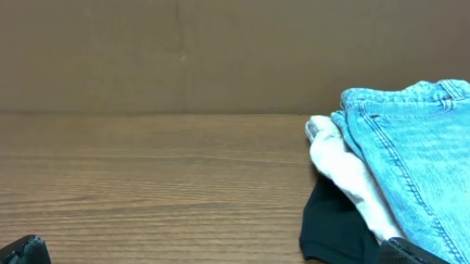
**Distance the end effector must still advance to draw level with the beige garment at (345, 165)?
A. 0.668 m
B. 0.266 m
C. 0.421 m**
B.

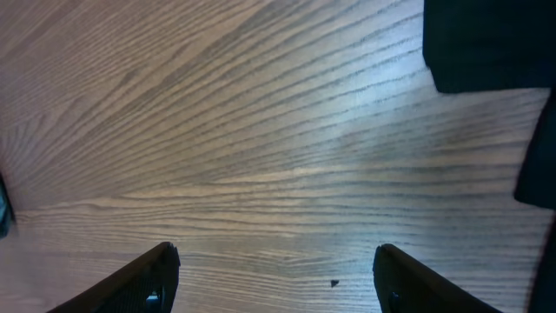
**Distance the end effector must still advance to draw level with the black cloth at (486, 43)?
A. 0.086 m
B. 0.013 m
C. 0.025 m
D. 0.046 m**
A.

